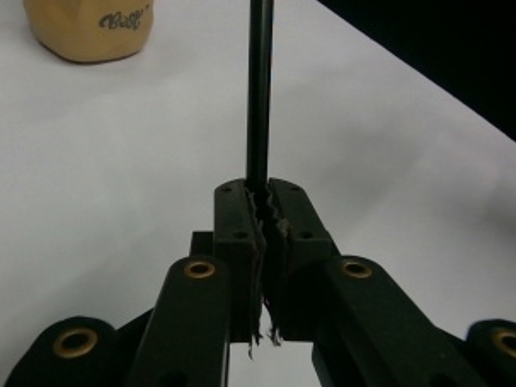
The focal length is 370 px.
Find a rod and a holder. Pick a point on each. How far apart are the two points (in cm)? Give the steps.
Rod: at (259, 89), depth: about 10.0 cm
Holder: at (87, 24), depth: about 22.3 cm
Gap across the image: about 11.9 cm
Depth gap = 22.3 - 10.0 = 12.3 cm
Total distance = sqrt(gap across the image^2 + depth gap^2) = sqrt(11.9^2 + 12.3^2) = 17.1 cm
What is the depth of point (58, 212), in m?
0.17
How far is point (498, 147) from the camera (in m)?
0.41
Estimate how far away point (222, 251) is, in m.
0.08
